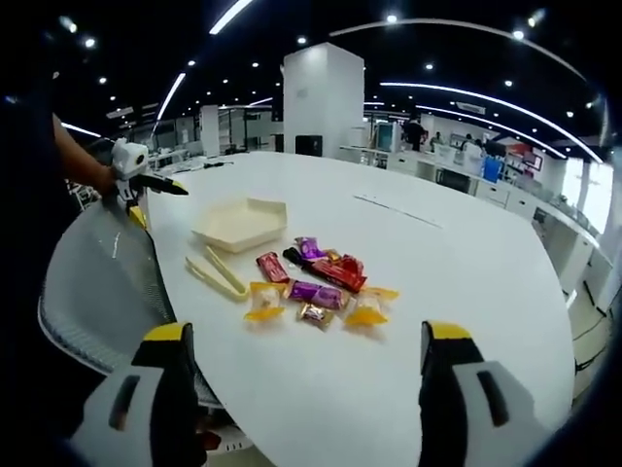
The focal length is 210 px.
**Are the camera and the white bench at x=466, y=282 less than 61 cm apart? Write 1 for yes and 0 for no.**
1

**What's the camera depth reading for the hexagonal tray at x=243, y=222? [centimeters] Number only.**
45.8

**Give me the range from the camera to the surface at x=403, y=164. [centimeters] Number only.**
216.9

